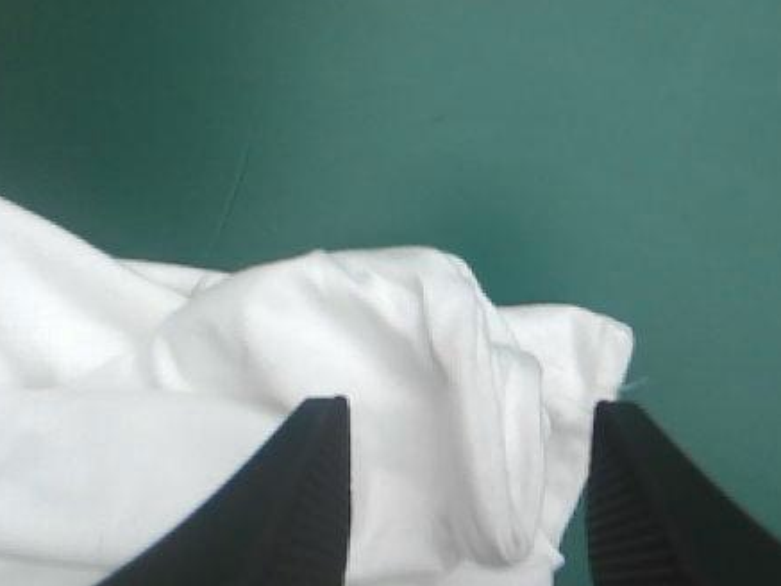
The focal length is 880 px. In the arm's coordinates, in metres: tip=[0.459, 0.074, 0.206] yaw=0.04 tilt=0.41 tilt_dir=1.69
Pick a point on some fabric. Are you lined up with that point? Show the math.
Fabric: pixel (460, 383)
Going straight down, the gripper lands at: (475, 396)
Gap right in the image ≈ -0.003 m
Gap up in the image ≈ 0.002 m
Image right, in the arm's axes = (cos(yaw), sin(yaw)) = (cos(0.04), sin(0.04)) = (0.999, 0.040)
Image up, in the arm's axes = (-sin(yaw), cos(yaw)) = (-0.040, 0.999)
Move = gap right * image right + gap up * image up = -0.003 * (0.999, 0.040) + 0.002 * (-0.040, 0.999) = (-0.003, 0.002) m
Target = tip + move = (0.459, 0.074) + (-0.003, 0.002) = (0.456, 0.076) m
Length of the move = sqrt((-0.003)^2 + 0.002^2) = 0.004 m
Lined up (within 0.02 m)? 0.004 < 0.02, so yes
